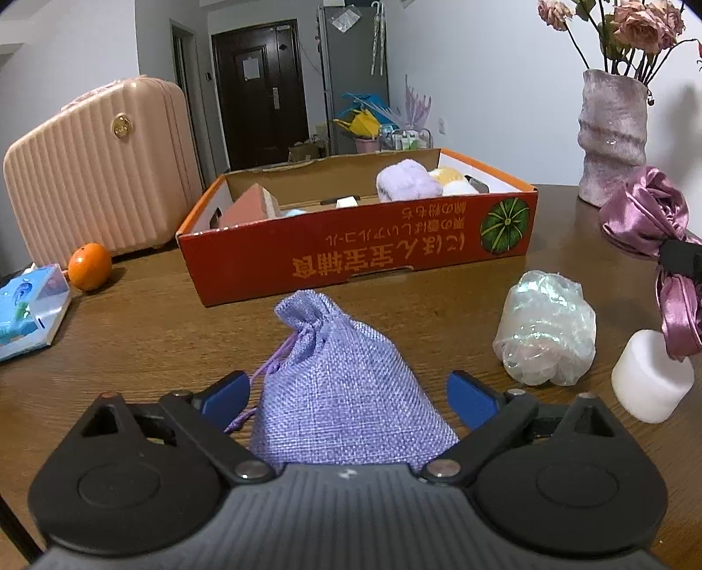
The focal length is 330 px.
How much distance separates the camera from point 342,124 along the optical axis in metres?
2.42

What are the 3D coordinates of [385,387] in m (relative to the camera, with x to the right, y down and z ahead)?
(0.016, 0.041, 0.137)

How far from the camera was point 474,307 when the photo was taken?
241 millimetres

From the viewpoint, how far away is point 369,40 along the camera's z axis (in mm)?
2164

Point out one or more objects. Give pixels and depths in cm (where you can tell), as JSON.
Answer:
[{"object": "pink suitcase", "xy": [96, 171], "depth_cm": 29.8}, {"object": "tissue pack", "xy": [31, 307]}, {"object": "open orange cardboard box", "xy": [351, 250], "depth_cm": 26.2}, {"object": "lilac woven drawstring pouch", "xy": [338, 350], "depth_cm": 14.9}, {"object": "white cylinder", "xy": [649, 376]}]

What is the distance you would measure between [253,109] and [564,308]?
183.05 inches

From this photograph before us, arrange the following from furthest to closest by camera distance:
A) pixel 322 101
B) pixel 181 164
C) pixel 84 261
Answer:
1. pixel 322 101
2. pixel 181 164
3. pixel 84 261

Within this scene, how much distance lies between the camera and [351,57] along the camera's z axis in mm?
2243

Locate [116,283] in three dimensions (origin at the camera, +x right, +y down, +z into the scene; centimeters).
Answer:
(-27.8, -1.1, 32.2)

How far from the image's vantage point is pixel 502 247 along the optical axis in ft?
0.95

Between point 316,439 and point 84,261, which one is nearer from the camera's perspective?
point 316,439

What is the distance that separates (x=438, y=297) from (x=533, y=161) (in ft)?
3.10

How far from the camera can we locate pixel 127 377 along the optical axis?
20.0 centimetres

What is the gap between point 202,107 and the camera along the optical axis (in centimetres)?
306.2

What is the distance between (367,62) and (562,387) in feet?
9.58

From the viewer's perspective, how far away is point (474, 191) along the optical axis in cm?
33.7

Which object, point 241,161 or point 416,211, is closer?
point 416,211

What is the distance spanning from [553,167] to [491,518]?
3.461ft
